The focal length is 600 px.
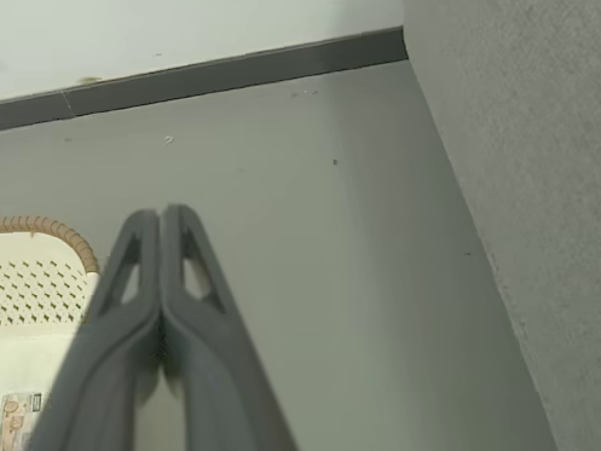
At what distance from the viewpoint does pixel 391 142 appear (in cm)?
62.3

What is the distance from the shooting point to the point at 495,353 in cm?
50.8

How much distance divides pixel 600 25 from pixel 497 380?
0.974 ft

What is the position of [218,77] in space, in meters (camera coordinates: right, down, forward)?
(-0.087, -0.161, 0.653)

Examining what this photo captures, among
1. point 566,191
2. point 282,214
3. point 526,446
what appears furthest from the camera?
point 282,214

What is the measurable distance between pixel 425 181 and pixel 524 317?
233mm

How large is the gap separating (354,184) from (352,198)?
1.6cm

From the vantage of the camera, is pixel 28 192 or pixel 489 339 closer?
pixel 489 339

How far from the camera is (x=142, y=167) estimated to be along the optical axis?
622 millimetres

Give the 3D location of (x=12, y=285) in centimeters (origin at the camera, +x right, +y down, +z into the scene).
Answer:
(-23.1, 5.1, 45.6)

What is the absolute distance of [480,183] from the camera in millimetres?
409

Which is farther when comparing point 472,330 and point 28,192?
point 28,192

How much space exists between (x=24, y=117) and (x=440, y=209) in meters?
0.456

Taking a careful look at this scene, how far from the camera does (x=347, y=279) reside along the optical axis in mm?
545

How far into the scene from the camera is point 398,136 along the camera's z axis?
0.627 meters

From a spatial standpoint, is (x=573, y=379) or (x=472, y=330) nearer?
(x=573, y=379)

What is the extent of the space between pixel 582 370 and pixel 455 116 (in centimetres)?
18.4

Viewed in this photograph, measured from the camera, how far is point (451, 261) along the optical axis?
0.552 meters

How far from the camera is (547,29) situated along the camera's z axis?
0.305 m

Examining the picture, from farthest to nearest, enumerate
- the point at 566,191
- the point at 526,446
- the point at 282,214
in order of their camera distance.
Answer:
the point at 282,214, the point at 526,446, the point at 566,191

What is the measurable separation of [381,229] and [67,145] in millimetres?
349

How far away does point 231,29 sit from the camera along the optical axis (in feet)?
1.983

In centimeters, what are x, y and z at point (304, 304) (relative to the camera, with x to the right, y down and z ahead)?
(0.2, 6.6, 53.4)
